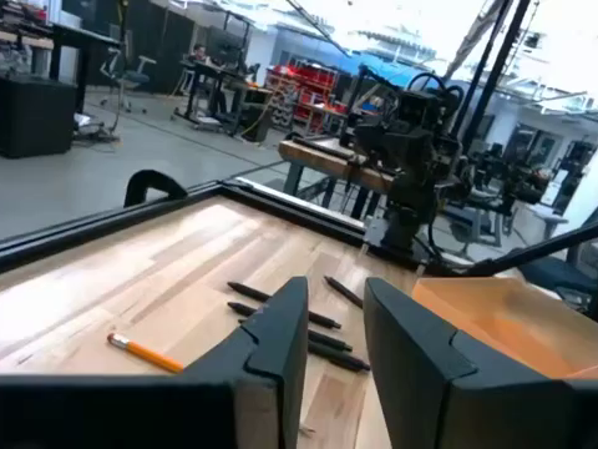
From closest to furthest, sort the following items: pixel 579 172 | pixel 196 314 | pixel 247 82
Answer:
pixel 196 314 → pixel 579 172 → pixel 247 82

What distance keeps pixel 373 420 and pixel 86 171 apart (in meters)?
3.156

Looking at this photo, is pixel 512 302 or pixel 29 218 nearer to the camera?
pixel 512 302

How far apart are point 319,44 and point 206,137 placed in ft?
5.593

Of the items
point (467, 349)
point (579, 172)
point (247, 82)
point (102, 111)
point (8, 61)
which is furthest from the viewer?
point (247, 82)

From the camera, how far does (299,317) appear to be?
8.0cm

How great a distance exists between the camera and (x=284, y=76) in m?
4.712

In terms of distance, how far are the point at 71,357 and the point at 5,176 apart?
2.773 metres

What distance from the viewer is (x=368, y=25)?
4472 millimetres

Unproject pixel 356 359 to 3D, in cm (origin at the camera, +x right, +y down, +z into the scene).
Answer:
(6.0, 14.1, 41.8)

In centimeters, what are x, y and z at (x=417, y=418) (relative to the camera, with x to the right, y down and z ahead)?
(2.1, 3.4, 6.9)

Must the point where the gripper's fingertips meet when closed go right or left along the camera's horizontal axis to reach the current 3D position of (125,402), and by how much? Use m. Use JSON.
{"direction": "left", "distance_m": 0.027}

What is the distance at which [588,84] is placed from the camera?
404.2 cm

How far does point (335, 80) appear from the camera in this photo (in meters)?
4.581

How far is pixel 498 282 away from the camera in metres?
0.610

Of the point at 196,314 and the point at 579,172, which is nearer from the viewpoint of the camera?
the point at 196,314

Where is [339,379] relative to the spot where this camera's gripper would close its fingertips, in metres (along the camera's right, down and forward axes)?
(0.027, 0.130, 0.279)

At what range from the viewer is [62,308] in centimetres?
36.9

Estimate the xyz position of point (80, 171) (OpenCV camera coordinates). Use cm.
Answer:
(-159.5, -38.6, 295.8)

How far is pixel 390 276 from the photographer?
674 mm

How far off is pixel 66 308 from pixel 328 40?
15.631 ft

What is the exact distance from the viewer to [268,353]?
6.5 centimetres

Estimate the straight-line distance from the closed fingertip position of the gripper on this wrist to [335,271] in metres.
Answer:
0.522

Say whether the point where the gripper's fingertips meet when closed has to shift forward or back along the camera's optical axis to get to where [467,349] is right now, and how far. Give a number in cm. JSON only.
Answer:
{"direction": "back", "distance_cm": 4.3}

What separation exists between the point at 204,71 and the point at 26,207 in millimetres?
3087

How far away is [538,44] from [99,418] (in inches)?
203.26

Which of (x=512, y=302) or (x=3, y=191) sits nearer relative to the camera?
(x=512, y=302)
